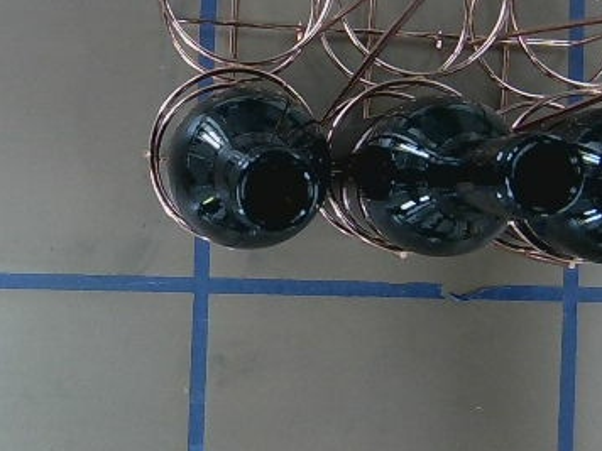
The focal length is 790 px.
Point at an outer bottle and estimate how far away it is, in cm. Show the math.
Pixel: (437, 169)
Endpoints: (423, 99), (489, 240)
Apparent span = √((489 − 423)² + (240 − 99)²) = 156 px
True span ≈ 6.7 cm
Distance = focal length × true span ÷ apparent span = 790 × 6.7 ÷ 156 = 33.9 cm
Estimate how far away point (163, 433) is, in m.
0.500
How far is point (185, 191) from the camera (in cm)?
34.1
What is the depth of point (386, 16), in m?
0.502
